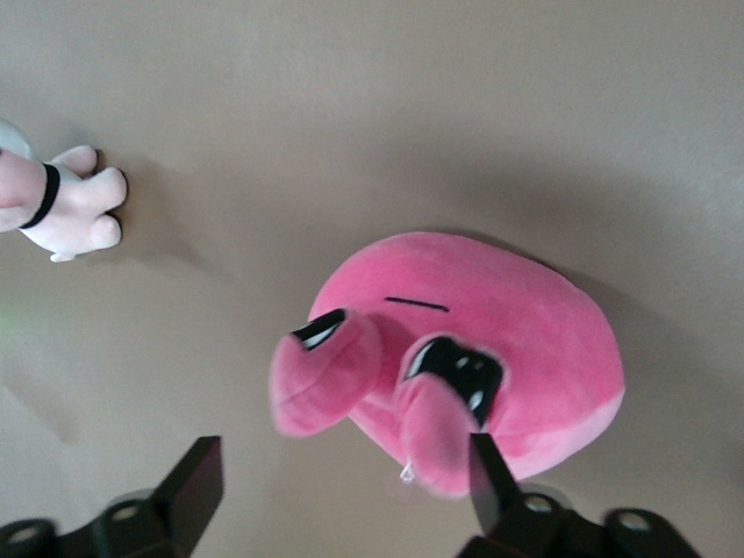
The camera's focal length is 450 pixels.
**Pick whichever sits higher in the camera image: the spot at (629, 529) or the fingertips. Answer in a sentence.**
In the camera image, the fingertips appear higher than the spot at (629, 529).

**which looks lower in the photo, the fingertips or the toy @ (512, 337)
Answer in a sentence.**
The fingertips are lower in the photo.

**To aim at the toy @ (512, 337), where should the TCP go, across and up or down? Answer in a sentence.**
For the TCP to aim directly at the toy, the required in-plane correction is 0.067m to the right and 0.034m up.

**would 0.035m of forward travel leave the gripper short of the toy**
No

